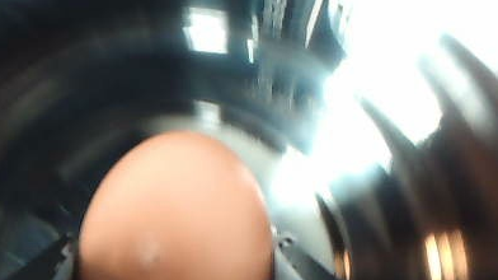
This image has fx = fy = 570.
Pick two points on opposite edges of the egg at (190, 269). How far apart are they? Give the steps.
Actual size: about 3.9 cm
Edge pixels: (79, 261), (271, 275)
Apparent size = sqrt((271 - 79)^2 + (275 - 261)^2) = 193 px
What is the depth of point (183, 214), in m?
0.108
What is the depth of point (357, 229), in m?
0.197
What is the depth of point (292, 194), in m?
0.212
